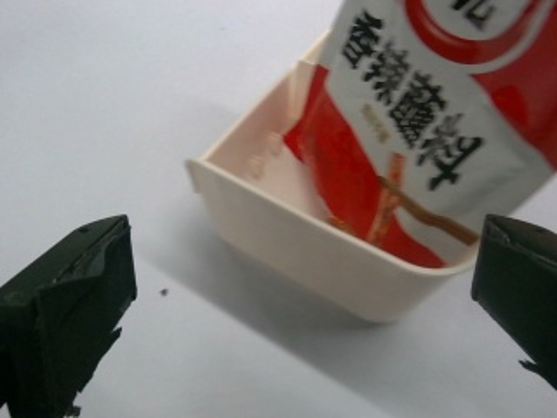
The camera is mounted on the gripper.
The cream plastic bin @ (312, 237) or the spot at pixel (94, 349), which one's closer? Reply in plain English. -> Between the spot at pixel (94, 349) and the cream plastic bin @ (312, 237), the one closer to the camera is the spot at pixel (94, 349).
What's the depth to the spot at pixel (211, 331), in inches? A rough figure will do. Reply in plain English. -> From the viewpoint of this photo, the spot at pixel (211, 331) is 8 in away.
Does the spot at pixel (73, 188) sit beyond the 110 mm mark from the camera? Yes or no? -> Yes
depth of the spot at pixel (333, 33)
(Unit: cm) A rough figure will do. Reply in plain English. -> The spot at pixel (333, 33) is at a depth of 22 cm.
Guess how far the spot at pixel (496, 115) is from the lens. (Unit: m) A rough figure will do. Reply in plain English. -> The camera is separated from the spot at pixel (496, 115) by 0.13 m.
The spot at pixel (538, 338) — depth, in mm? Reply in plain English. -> From the viewpoint of this photo, the spot at pixel (538, 338) is 73 mm away.
